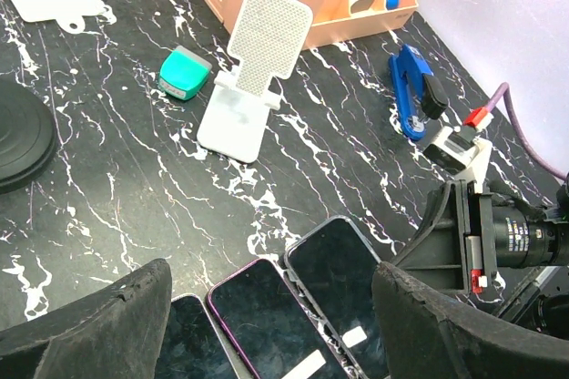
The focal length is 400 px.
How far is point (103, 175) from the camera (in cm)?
35.3
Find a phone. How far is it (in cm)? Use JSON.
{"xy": [277, 341], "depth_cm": 34.0}
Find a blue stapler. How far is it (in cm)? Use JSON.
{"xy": [419, 88], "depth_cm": 52.6}
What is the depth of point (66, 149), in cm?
35.0
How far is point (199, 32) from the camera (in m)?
0.473
